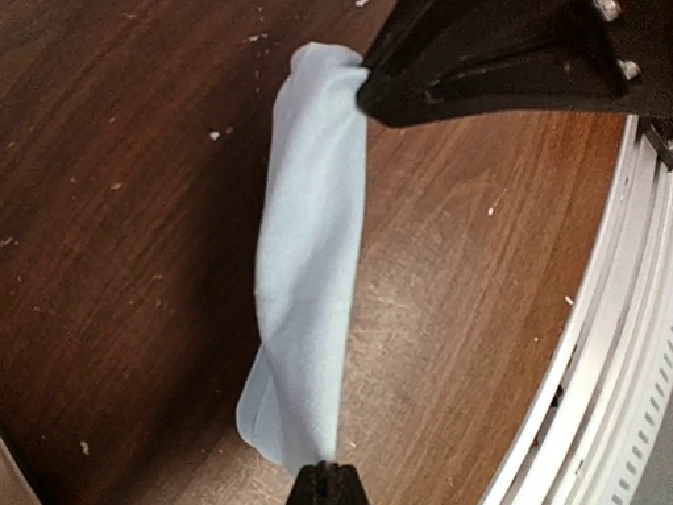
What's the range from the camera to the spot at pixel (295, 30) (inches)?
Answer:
Roughly 7.0in.
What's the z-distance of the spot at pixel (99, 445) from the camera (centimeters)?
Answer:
Roughly 12.6cm.
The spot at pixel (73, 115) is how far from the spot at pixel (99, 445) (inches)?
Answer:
Roughly 4.7in.
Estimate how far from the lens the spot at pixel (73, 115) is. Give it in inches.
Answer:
Roughly 5.5in.
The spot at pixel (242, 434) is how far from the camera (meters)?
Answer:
Roughly 0.142m.
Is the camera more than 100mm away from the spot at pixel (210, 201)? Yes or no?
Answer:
Yes.
